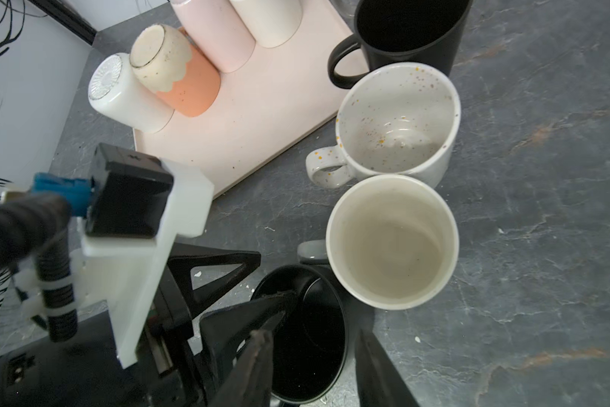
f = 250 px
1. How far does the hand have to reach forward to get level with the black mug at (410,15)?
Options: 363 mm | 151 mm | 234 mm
234 mm
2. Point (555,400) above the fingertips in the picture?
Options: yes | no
no
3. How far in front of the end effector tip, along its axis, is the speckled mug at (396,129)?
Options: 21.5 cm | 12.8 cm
21.5 cm
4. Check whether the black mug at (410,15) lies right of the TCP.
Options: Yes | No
Yes
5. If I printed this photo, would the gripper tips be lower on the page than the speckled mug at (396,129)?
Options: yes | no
yes
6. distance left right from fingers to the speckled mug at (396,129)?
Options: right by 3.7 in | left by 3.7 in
right by 3.7 in
